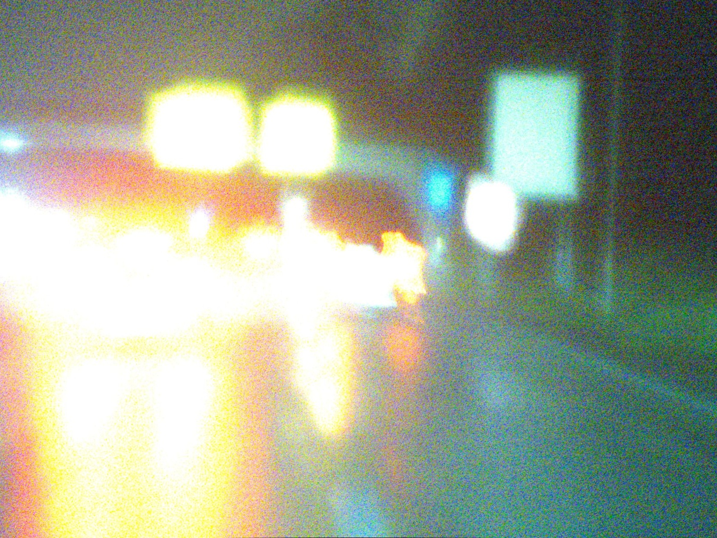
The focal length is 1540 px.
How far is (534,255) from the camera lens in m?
37.5

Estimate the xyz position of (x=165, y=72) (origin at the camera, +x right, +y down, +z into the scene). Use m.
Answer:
(-9.72, -9.82, 77.13)

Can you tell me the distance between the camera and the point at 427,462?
34.6 ft

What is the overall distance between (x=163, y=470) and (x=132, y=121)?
68.1 metres

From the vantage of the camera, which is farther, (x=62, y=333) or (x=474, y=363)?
(x=474, y=363)

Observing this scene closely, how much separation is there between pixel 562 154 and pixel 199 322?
18877 millimetres

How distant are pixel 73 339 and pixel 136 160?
58751 millimetres

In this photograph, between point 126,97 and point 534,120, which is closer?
point 534,120

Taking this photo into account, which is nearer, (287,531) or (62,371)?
(287,531)

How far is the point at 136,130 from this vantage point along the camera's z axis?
252ft

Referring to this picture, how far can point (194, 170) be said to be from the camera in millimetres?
77734

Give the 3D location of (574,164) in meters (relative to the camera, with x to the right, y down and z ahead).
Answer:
(5.16, -2.48, 36.76)

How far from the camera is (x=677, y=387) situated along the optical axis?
1600 centimetres

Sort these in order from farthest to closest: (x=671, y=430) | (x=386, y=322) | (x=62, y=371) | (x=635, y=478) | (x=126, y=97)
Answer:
(x=126, y=97)
(x=386, y=322)
(x=62, y=371)
(x=671, y=430)
(x=635, y=478)

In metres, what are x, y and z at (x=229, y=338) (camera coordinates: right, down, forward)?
(-1.65, 0.88, 19.63)

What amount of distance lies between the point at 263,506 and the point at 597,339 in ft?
47.3

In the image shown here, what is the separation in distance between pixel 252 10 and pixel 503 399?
44.0m

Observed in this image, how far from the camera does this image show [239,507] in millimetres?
8868

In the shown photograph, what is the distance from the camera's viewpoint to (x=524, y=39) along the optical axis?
36.8m

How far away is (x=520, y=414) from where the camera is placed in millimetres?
37214

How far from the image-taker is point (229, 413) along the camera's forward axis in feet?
44.4

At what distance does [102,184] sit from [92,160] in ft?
4.43

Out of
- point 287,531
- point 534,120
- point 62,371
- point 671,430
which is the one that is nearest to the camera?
point 287,531
